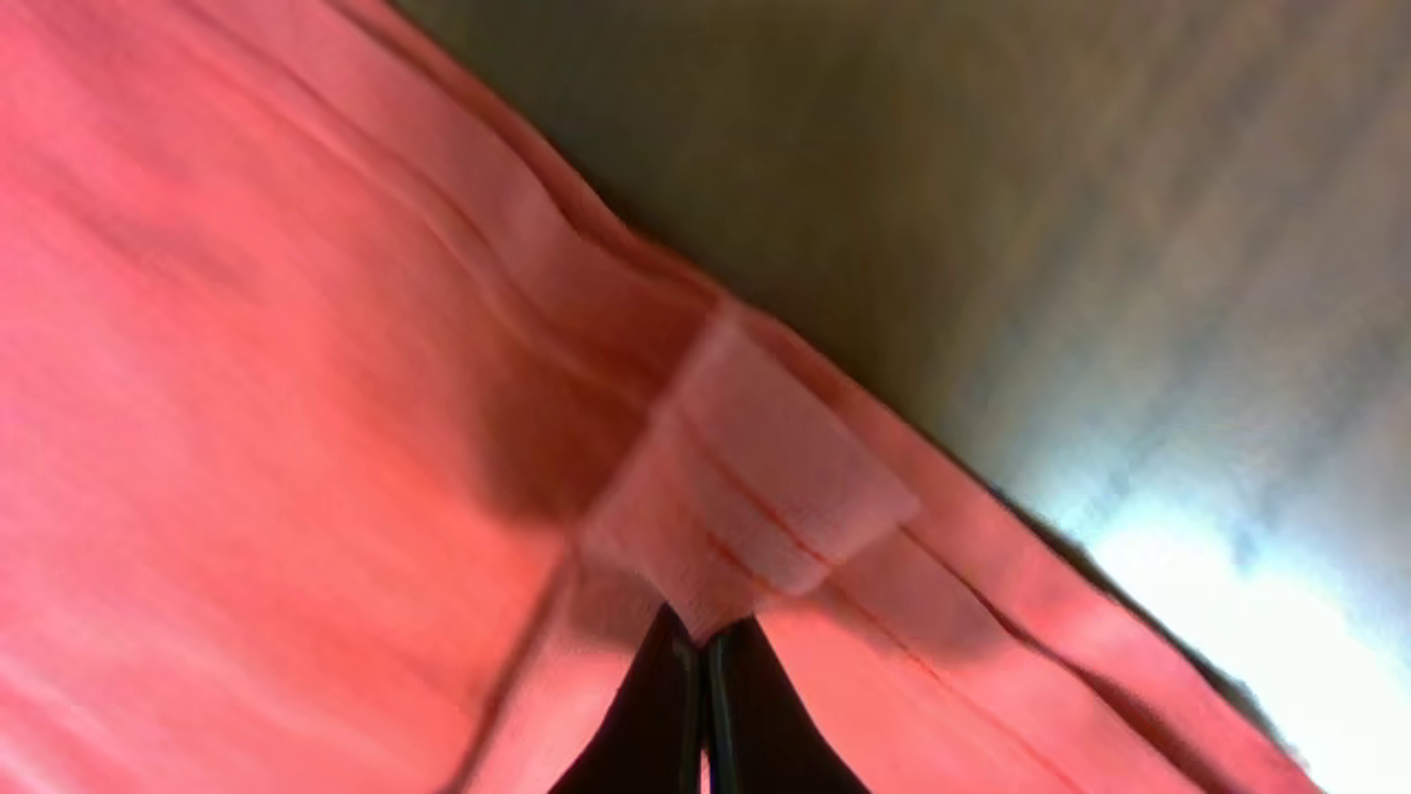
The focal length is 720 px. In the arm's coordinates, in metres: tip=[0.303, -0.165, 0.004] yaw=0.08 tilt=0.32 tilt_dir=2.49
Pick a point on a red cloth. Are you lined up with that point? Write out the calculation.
Red cloth: at (404, 426)
Spot straight below the gripper: (722, 601)
Error right in the picture ≈ -0.052 m
Error up in the picture ≈ 0.024 m
Picture right, in the arm's axes = (cos(yaw), sin(yaw)) = (cos(0.08), sin(0.08)) = (0.997, 0.080)
Picture up, in the arm's axes = (-sin(yaw), cos(yaw)) = (-0.080, 0.997)
Move = error right * picture right + error up * picture up = -0.052 * (0.997, 0.080) + 0.024 * (-0.080, 0.997) = (-0.054, 0.020) m
Target = tip + move = (0.303, -0.165) + (-0.054, 0.020) = (0.249, -0.145) m
Distance to move = sqrt((-0.054)^2 + 0.020^2) = 0.058 m
Lined up (within 0.02 m)? 0.058 >= 0.02, so no
